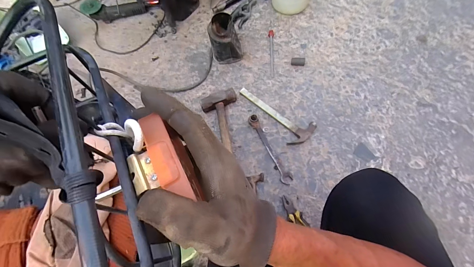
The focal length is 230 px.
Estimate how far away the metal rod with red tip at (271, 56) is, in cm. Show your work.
Edges: (271, 29), (271, 77)
True span across the line of sight ≈ 21.0 cm
Span in pixels = 77 − 29 = 48 px
Depth = focal length × true span / span in pixels = 230 × 21.0 / 48 = 100.6 cm
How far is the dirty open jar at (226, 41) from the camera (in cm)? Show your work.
Edges: (218, 13), (230, 63)
True span across the line of sight ≈ 21.7 cm
Span in pixels = √((230 − 218)² + (63 − 13)²) = 51 px
Depth = focal length × true span / span in pixels = 230 × 21.7 / 51 = 97.9 cm
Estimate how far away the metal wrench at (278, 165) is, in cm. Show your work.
Edges: (249, 116), (289, 184)
True span across the line of sight ≈ 28.3 cm
Span in pixels = √((289 − 249)² + (184 − 116)²) = 79 px
Depth = focal length × true span / span in pixels = 230 × 28.3 / 79 = 82.4 cm
